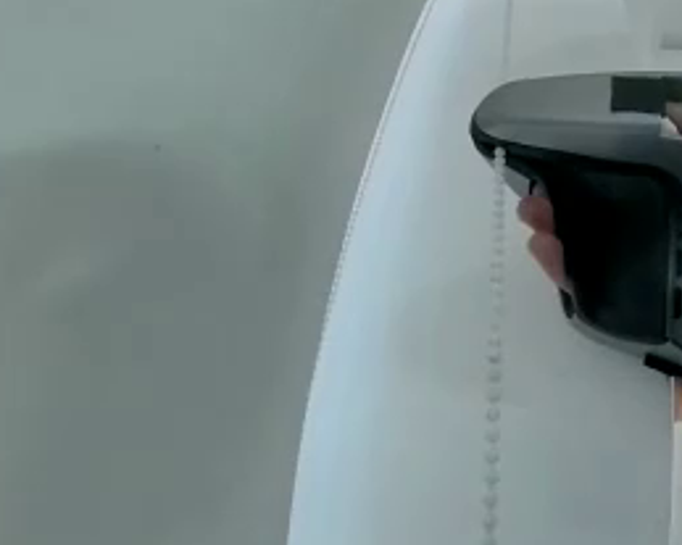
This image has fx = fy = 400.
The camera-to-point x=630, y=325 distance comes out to 127 millimeters.
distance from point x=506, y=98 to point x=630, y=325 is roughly 104 millimeters
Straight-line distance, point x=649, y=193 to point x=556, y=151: 38 millimeters.
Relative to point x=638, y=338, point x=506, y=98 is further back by 30 millimeters.
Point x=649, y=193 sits 124 millimeters from the camera.
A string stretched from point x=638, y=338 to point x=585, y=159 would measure 72 millimeters.
